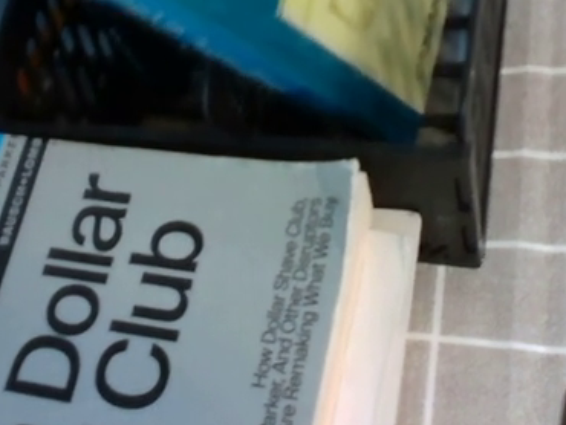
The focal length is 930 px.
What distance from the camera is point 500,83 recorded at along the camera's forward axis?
389 millimetres

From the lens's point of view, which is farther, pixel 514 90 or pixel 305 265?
pixel 514 90

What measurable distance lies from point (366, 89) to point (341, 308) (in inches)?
3.03

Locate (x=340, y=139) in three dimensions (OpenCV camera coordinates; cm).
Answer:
(1.9, -2.4, 30.0)

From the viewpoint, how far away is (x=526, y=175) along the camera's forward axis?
36.9 cm

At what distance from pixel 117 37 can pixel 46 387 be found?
0.544 ft

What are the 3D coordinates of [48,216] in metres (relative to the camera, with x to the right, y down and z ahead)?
(-0.075, 0.001, 0.294)

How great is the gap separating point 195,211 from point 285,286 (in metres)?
0.04

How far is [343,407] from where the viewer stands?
0.26m

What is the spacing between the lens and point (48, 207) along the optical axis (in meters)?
0.29

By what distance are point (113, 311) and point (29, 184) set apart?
0.06 meters

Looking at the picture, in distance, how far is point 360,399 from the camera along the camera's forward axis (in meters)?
0.27

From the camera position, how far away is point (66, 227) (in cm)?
29.1

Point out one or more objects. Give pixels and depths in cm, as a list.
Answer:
- stand (470, 124): 28.3 cm

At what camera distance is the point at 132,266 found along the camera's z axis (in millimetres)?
280

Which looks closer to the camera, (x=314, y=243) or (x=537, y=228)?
(x=314, y=243)

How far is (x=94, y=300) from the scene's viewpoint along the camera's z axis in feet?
0.92

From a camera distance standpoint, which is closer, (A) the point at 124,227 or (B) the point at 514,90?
(A) the point at 124,227
